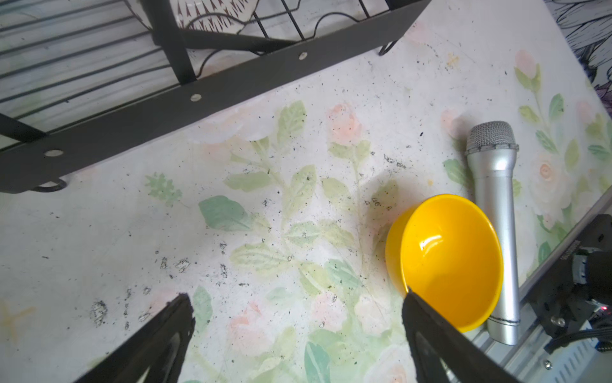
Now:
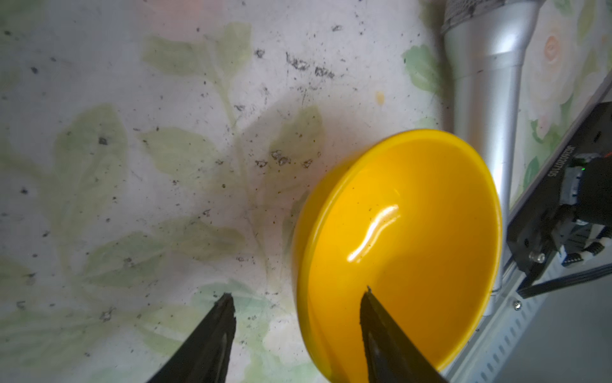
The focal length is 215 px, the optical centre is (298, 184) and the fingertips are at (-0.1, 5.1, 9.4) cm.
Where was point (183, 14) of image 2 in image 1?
[345, 135]
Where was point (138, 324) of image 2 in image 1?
[300, 268]
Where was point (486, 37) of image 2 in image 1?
[489, 161]
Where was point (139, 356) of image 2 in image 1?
[296, 287]
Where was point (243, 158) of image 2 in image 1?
[359, 198]
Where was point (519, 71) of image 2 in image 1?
[510, 180]
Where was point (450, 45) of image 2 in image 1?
[470, 161]
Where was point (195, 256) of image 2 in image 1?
[330, 241]
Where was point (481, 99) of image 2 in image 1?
[490, 191]
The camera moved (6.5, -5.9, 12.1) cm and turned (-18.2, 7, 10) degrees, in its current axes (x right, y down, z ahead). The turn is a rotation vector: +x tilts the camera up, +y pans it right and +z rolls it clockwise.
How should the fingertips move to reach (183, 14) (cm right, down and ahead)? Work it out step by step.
In image 1: (345, 135)
Lens distortion: small
With the camera's turn undone = (345, 135) rotated by (18.2, -7, -10) degrees = (306, 50)
Parallax in x = 306 − 183 = 123 px
Pixels from centre = 306 − 298 = 8 px
Depth = (focal length × move right − pixels from centre × move ahead) ÷ parallax = (215 × 6.5 − 8 × 12.1) ÷ 123 = (1397.5 − 96.8) ÷ 123 = 1300.7 ÷ 123 = 10.6 cm
Right of the camera ≈ -5.7 cm
Down from the camera ≈ -7.8 cm
Offset = (right, down, depth) − fingertips = (-5.7, -7.8, 10.6) − (-0.1, 5.1, 9.4) = (-5.6, -12.9, 1.2) cm
Between the fingers? no
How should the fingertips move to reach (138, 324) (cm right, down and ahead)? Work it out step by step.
In image 1: (300, 268)
Lens distortion: small
With the camera's turn undone = (300, 268) rotated by (18.2, -7, -10) degrees = (282, 197)
Parallax in x = 282 − 138 = 144 px
Pixels from centre = 282 − 298 = -16 px
Depth = (focal length × move right − pixels from centre × move ahead) ÷ parallax = (215 × 6.5 − (-16) × 12.1) ÷ 144 = (1397.5 − (-193.6)) ÷ 144 = 1591.1 ÷ 144 = 11.0 cm
Right of the camera ≈ -8.2 cm
Down from the camera ≈ 6.7 cm
Offset = (right, down, depth) − fingertips = (-8.2, 6.7, 11.0) − (-0.1, 5.1, 9.4) = (-8.1, 1.6, 1.6) cm
Between the fingers? no
